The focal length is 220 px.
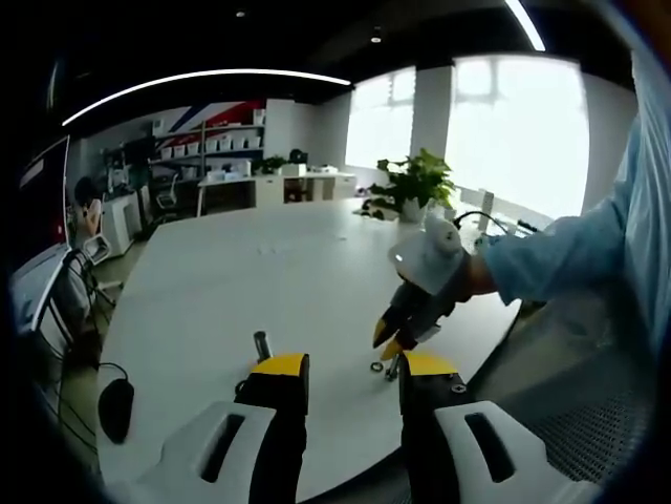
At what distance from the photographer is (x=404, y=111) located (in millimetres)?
2863

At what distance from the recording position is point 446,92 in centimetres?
209.2

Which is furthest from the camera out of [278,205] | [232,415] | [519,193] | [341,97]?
[341,97]

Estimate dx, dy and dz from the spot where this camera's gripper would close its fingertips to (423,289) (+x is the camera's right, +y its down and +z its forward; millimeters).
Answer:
(80, -16, 102)

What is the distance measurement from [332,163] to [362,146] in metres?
1.049

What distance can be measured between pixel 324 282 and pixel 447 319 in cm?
28.1

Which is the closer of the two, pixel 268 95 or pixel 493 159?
pixel 493 159

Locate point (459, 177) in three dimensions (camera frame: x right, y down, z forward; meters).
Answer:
(1.345, -0.966, 2.379)

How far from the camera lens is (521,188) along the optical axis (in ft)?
5.705

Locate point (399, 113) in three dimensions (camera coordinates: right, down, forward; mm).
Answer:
(786, -2258, 2940)

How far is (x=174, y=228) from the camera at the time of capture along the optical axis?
77.2 centimetres

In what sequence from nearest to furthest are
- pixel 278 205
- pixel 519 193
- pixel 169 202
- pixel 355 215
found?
1. pixel 355 215
2. pixel 278 205
3. pixel 519 193
4. pixel 169 202

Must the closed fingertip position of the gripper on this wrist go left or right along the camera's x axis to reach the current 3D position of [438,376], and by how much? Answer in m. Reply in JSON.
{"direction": "right", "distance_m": 0.040}

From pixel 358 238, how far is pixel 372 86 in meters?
3.995

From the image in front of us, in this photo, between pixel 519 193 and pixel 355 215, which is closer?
pixel 355 215

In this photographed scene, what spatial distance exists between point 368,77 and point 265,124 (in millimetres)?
2634

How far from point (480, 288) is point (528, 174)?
92.17 inches

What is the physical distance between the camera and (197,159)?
390.6 centimetres

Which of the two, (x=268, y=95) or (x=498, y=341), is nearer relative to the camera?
(x=498, y=341)

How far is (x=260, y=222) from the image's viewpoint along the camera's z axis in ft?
2.867

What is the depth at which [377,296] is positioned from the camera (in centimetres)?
47.0

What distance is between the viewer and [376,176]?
3655 mm

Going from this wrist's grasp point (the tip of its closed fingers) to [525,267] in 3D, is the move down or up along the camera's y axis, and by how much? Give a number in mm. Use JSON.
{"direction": "up", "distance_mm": 37}

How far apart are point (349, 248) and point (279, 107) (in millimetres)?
5394

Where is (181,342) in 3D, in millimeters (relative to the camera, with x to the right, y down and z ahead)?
(-289, 148, 279)

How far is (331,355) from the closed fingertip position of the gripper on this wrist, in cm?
21.8

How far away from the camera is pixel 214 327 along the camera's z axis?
331 mm
